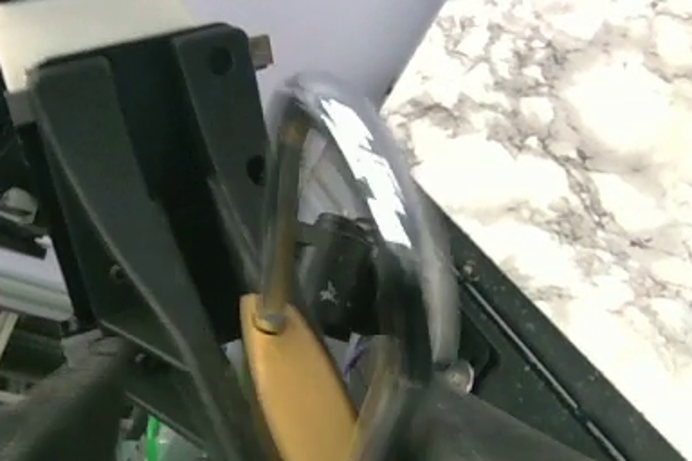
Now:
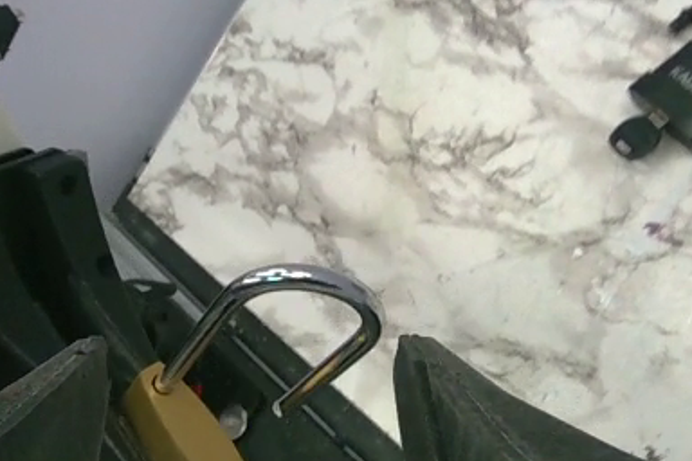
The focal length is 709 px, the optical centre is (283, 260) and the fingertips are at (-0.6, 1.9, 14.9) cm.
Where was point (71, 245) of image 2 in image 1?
[213, 138]
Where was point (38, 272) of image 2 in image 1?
[177, 172]
